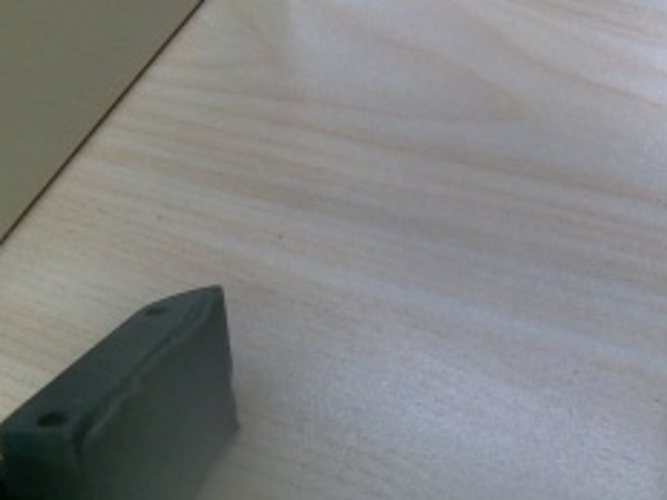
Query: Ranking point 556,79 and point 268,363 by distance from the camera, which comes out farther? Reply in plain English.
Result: Point 556,79 is the more distant one.
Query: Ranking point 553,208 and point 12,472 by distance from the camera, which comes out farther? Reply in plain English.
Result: Point 553,208 is the more distant one.
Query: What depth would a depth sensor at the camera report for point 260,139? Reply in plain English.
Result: That's 14.5 centimeters.
